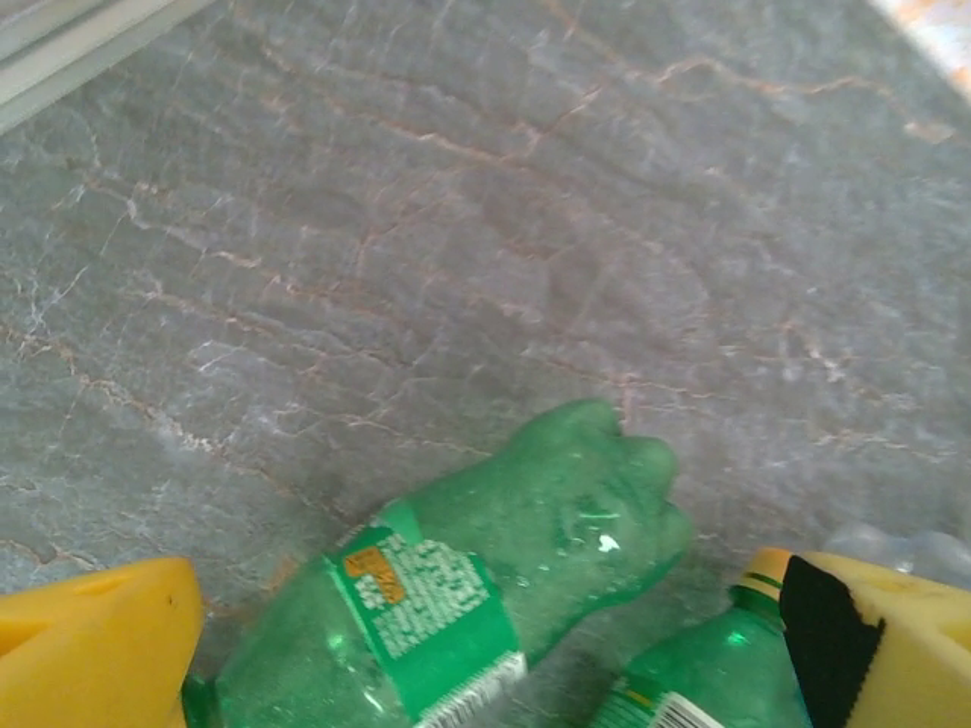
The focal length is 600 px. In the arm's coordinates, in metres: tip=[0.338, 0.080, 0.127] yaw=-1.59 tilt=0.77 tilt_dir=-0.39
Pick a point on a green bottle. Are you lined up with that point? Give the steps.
Green bottle: at (405, 628)
Spot straight below the gripper: (409, 563)
Gap right in the picture ≈ -0.002 m
Gap up in the picture ≈ -0.015 m
Picture right, in the arm's axes = (cos(yaw), sin(yaw)) = (cos(-1.59), sin(-1.59)) = (-0.019, -1.000)
Picture up, in the arm's axes = (-sin(yaw), cos(yaw)) = (1.000, -0.019)
Move = gap right × picture right + gap up × picture up = -0.002 × (-0.019, -1.000) + (-0.015) × (1.000, -0.019) = (-0.015, 0.002) m
New position = tip + move = (0.338, 0.080) + (-0.015, 0.002) = (0.323, 0.082) m
Distance to move = √((-0.015)² + 0.002²) = 0.015 m
Lined up (within 0.02 m)? 0.015 < 0.02, so yes
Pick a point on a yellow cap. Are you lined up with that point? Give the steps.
Yellow cap: at (763, 575)
Spot straight below the gripper: (409, 563)
Gap right in the picture ≈ 0.124 m
Gap up in the picture ≈ -0.010 m
Picture right, in the arm's axes = (cos(yaw), sin(yaw)) = (cos(-1.59), sin(-1.59)) = (-0.019, -1.000)
Picture up, in the arm's axes = (-sin(yaw), cos(yaw)) = (1.000, -0.019)
Move = gap right × picture right + gap up × picture up = 0.124 × (-0.019, -1.000) + (-0.010) × (1.000, -0.019) = (-0.012, -0.124) m
New position = tip + move = (0.338, 0.080) + (-0.012, -0.124) = (0.326, -0.044) m
Distance to move = √((-0.012)² + (-0.124)²) = 0.125 m
Lined up (within 0.02 m)? 0.125 ≥ 0.02, so no
